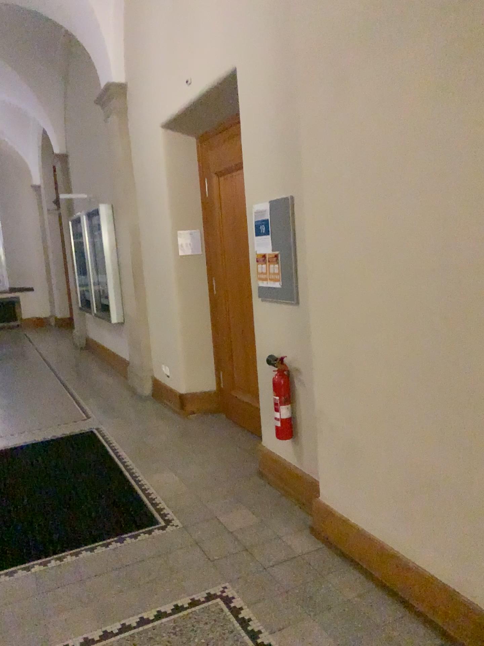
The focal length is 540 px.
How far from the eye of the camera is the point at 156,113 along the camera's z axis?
4.74 metres

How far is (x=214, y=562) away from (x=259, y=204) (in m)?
2.00

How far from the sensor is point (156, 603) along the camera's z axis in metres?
2.36

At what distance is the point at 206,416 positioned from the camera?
493 cm

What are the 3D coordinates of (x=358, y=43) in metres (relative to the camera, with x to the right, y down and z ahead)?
(0.47, -1.09, 2.15)

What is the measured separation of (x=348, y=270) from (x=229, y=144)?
2.37m

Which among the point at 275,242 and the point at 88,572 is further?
the point at 275,242

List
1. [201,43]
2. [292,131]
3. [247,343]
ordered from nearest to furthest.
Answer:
[292,131]
[201,43]
[247,343]

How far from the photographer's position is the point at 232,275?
15.2ft

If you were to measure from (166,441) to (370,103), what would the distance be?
311cm

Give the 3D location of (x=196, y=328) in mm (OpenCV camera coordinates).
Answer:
(-408, 112, 4934)

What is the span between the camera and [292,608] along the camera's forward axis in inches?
89.6

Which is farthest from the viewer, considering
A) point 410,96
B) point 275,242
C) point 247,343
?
point 247,343

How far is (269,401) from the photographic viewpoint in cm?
320

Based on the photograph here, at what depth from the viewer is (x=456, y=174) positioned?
179 cm

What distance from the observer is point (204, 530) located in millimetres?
2945

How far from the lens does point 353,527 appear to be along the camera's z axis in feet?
8.41

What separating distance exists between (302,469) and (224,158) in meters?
2.59

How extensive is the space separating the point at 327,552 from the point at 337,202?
170 cm

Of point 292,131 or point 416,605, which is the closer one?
point 416,605

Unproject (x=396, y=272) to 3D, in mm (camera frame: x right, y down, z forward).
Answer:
(612, -171, 2113)

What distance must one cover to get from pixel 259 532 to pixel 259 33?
277cm

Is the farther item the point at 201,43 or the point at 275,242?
the point at 201,43
